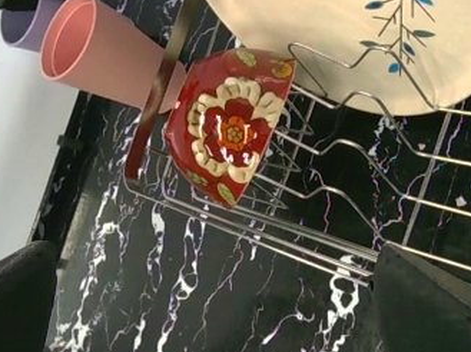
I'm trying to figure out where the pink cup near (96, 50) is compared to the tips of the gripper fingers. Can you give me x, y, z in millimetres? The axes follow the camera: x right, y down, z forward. (-101, -136, 339)
